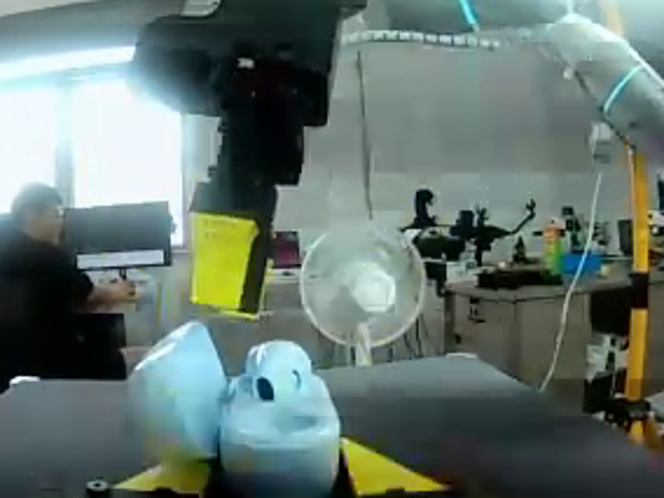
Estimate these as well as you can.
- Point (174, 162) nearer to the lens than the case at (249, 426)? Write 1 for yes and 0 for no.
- 0
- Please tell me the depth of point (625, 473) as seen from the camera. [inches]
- About 12.1 in.
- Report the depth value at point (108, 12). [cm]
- Depth: 258.0 cm.
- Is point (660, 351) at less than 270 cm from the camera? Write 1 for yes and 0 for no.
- 1
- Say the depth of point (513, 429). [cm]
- Roughly 43.3 cm.
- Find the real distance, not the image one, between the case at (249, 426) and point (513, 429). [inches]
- The distance is about 16.2 in.
